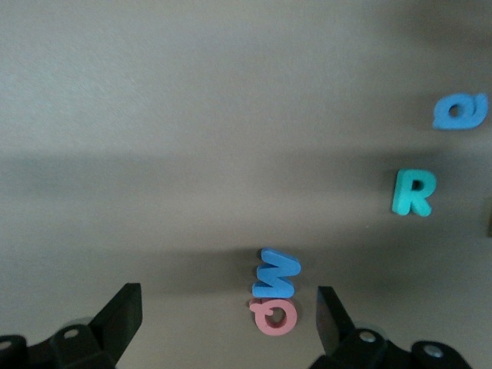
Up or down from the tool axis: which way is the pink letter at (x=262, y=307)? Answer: down
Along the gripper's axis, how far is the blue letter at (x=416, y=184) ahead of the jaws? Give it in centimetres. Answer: 6.0
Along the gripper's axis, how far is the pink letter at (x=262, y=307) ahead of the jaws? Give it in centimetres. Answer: 6.3
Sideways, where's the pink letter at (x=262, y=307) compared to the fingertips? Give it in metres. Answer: right by 0.021
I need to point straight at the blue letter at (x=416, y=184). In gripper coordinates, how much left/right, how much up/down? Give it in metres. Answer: right by 0.134 and up by 0.060
